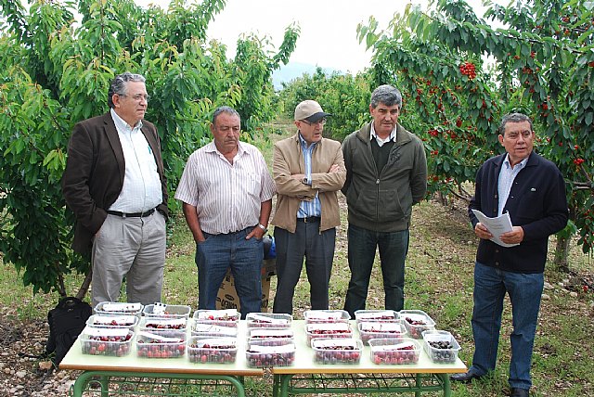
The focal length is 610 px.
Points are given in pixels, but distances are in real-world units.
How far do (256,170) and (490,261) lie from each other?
167 cm

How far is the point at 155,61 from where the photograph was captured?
4551 mm

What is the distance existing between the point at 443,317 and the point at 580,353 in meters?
1.26

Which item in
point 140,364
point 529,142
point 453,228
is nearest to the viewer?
point 140,364

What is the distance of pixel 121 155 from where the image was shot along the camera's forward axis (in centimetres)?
388

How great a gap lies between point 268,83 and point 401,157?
19.7ft

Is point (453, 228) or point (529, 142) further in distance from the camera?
point (453, 228)

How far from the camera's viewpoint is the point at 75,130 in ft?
12.7

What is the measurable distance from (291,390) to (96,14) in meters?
3.08

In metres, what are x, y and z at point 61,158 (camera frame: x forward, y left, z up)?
(4.06, 1.57, 0.27)

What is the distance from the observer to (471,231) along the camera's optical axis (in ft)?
31.9

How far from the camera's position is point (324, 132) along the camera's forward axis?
2056 cm

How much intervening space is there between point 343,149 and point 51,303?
3.31m

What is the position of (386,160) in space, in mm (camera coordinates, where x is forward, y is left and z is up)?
(4340, -639, 275)

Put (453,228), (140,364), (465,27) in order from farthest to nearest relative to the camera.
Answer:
(453,228), (465,27), (140,364)

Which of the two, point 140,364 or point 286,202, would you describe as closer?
point 140,364

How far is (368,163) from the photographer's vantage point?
4.33 meters

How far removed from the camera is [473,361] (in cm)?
424

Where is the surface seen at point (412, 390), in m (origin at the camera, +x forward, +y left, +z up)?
(3.04, -0.58, -0.96)

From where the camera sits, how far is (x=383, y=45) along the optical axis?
5035 mm

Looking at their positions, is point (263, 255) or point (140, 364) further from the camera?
point (263, 255)

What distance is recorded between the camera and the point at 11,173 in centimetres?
454

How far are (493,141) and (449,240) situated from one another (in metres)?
3.90
